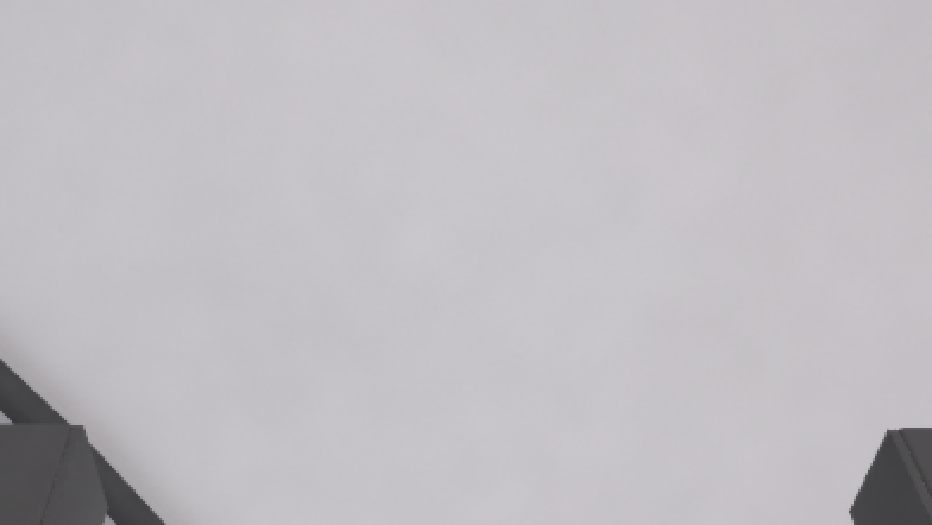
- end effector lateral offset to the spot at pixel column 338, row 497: 2 cm to the left.
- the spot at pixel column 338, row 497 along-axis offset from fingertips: 4 cm.
